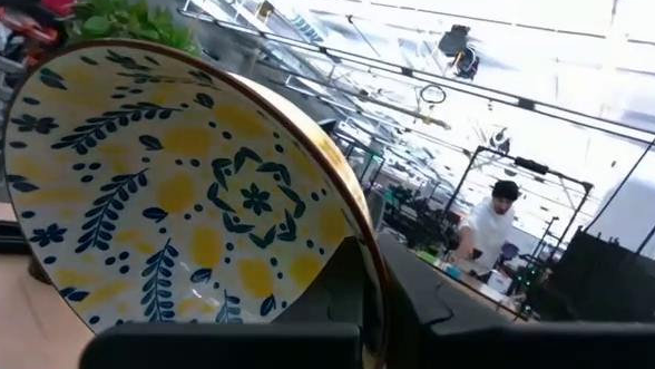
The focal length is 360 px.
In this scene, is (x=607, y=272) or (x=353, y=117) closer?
(x=607, y=272)

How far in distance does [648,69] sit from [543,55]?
2.727 ft

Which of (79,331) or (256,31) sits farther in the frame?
(256,31)

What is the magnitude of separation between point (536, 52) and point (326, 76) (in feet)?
8.71

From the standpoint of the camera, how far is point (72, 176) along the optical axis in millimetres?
140

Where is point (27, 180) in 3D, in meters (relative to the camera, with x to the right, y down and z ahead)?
(-0.113, -0.002, 0.133)

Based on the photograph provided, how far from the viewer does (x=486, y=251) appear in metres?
2.61

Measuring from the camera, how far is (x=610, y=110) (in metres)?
3.51

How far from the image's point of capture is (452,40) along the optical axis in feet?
12.89

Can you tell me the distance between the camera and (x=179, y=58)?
90 mm

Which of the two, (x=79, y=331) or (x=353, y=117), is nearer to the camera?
(x=79, y=331)

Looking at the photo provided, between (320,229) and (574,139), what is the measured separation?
14.006ft

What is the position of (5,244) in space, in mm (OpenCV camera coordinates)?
(-479, 89, 524)

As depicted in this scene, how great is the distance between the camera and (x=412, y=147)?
15.250 feet

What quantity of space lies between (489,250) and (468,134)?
2091mm

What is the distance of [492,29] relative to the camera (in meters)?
3.57

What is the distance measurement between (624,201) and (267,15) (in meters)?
4.44

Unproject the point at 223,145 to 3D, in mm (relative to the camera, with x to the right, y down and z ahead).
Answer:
(-40, -15, 137)

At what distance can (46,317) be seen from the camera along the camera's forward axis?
0.45 m

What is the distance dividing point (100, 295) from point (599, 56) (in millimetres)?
4112

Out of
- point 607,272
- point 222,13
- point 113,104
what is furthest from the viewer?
point 222,13

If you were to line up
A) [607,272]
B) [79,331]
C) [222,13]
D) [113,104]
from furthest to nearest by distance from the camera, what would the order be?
[222,13] > [607,272] > [79,331] > [113,104]

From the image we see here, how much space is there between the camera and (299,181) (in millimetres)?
133
